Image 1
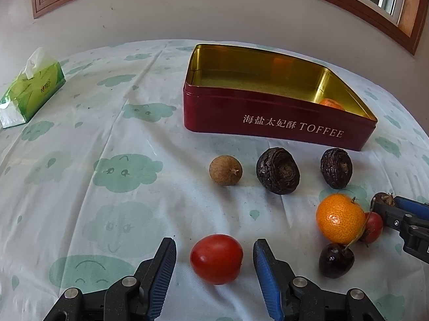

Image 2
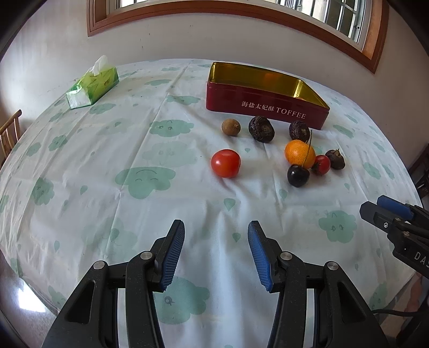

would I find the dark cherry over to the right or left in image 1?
right
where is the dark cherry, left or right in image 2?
right
